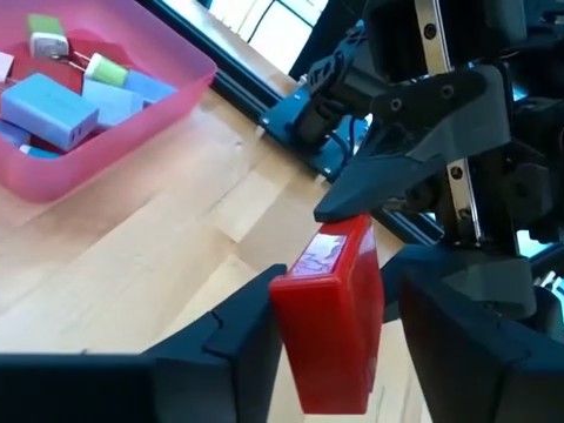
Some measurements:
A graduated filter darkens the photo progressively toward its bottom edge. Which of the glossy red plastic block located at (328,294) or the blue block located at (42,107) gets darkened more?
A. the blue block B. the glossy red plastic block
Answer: B. the glossy red plastic block
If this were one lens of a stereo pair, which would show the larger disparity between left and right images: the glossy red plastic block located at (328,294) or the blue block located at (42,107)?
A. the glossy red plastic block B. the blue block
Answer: A. the glossy red plastic block
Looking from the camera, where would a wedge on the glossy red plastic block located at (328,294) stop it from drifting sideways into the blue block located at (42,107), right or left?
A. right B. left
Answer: B. left
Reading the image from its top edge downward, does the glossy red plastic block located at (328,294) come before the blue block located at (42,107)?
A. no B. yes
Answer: A. no
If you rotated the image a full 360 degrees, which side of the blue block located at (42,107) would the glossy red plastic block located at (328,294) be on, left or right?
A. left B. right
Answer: B. right
